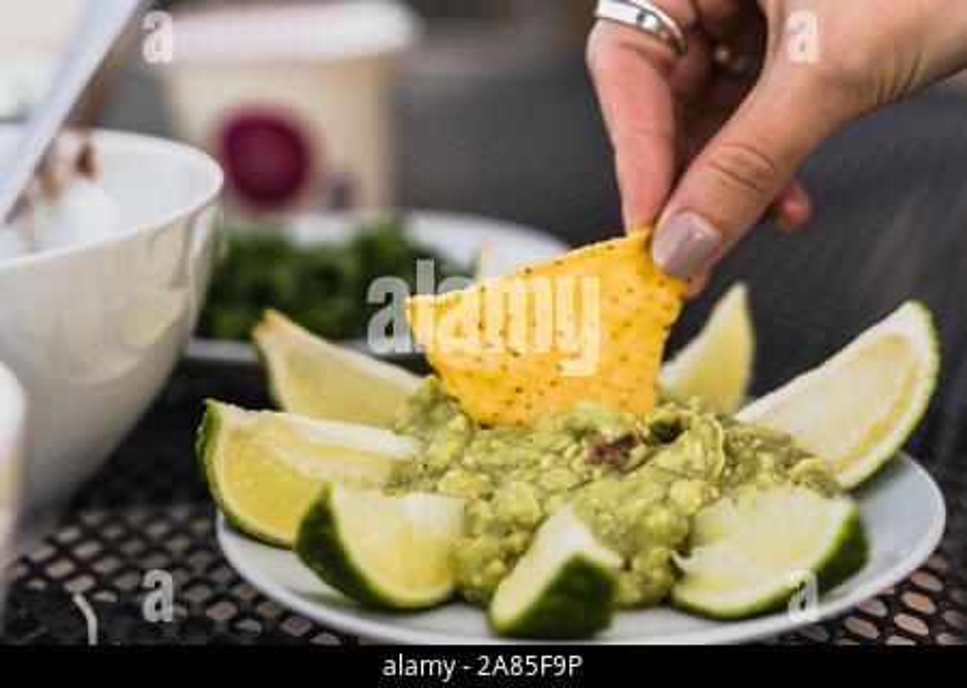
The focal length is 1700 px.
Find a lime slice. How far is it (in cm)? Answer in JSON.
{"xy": [286, 465], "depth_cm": 39.3}
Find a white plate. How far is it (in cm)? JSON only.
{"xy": [630, 628], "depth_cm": 34.9}
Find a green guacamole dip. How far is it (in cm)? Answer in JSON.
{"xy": [594, 480], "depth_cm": 37.3}
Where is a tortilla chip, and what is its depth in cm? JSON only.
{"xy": [553, 334], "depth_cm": 41.5}
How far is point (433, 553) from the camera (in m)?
0.365
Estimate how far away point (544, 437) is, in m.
0.387
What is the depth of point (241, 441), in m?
0.392
